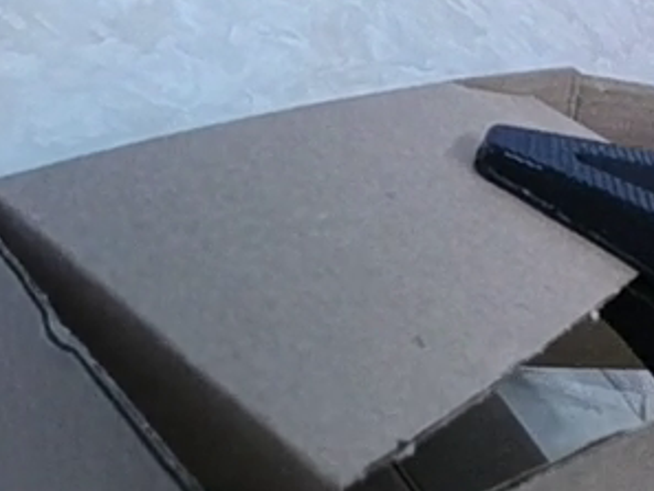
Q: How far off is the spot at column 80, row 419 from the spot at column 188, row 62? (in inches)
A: roughly 8.5 in
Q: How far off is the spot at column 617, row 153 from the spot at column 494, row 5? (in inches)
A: roughly 11.6 in
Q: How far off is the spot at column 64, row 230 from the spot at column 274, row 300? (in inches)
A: roughly 1.0 in
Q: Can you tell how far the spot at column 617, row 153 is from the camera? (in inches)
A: roughly 5.0 in
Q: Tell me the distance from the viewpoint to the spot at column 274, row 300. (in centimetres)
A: roughly 8.0 cm
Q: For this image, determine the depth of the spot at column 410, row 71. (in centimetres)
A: roughly 32.3 cm
